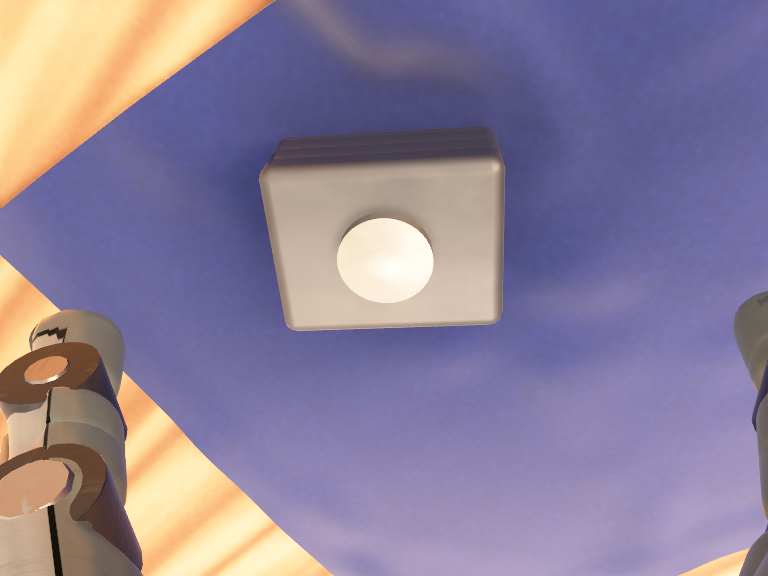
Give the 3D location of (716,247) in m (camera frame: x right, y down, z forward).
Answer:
(0.081, -0.010, 0.159)

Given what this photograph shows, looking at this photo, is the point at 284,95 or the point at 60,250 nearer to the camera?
the point at 284,95

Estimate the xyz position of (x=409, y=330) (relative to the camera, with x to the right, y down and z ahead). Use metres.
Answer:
(0.007, 0.011, 0.177)

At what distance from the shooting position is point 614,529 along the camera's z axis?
0.21 meters

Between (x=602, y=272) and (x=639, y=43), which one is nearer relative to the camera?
(x=639, y=43)

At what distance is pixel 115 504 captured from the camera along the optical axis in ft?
0.28

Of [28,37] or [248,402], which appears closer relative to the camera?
[28,37]

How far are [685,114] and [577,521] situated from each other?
5.24 inches

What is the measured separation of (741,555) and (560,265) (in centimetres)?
13.3

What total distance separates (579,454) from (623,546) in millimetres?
45

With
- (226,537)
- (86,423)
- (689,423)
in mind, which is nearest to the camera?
(86,423)

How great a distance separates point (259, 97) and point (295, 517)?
0.14 metres

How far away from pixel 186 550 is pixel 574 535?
135mm

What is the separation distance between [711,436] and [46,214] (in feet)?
0.63

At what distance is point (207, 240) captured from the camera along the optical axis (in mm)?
166

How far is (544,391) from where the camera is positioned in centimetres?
18.4

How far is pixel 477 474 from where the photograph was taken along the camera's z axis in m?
0.20

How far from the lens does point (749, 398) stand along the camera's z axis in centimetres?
18.2

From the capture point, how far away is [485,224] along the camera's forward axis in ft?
0.44

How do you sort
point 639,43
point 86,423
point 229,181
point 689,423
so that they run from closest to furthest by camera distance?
point 86,423, point 639,43, point 229,181, point 689,423

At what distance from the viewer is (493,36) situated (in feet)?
0.43

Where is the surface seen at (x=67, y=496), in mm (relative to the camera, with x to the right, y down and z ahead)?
(-39, 26, 80)

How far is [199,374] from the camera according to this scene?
0.19 m
